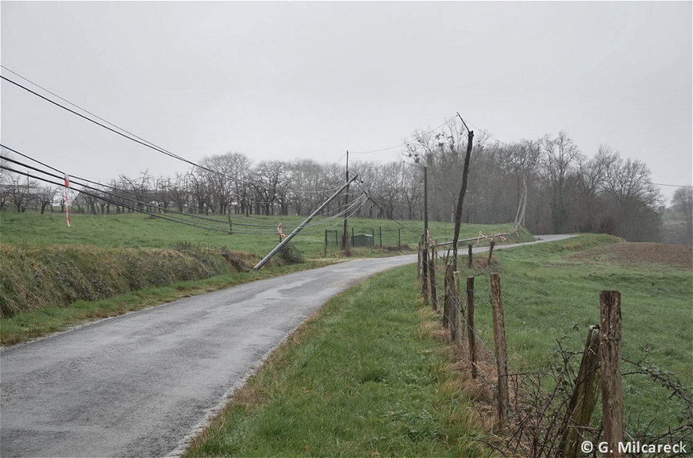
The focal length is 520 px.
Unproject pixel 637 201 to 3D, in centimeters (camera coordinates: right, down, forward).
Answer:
(4035, -374, 7256)

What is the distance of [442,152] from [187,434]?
35.1 meters

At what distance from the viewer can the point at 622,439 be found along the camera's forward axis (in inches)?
118

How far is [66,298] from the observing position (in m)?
12.2

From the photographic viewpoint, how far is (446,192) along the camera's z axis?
42562mm

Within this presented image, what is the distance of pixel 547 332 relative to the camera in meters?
12.2

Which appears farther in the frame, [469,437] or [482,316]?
[482,316]

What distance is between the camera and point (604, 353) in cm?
300

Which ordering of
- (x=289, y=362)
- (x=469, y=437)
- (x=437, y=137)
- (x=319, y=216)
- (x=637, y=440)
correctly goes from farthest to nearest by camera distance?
(x=319, y=216), (x=437, y=137), (x=289, y=362), (x=469, y=437), (x=637, y=440)

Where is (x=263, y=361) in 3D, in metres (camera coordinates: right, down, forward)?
(-1.24, 1.98, 7.84)

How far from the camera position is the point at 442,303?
40.6ft

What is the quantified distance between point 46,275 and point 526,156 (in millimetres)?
73533

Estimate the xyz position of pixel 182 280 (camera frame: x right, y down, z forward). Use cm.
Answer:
(-570, 178, 1822)

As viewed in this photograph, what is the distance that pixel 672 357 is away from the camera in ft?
37.0

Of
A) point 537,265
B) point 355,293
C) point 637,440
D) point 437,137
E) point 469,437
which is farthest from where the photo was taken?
point 537,265

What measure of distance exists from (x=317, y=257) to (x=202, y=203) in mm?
28274

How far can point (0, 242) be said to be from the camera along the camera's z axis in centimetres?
1261

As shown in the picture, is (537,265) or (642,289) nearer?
(642,289)

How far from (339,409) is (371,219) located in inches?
2472

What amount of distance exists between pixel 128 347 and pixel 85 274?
19.4 ft

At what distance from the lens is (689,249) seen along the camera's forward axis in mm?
40219

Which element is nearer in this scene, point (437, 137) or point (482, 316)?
point (482, 316)

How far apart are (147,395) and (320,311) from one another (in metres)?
6.66
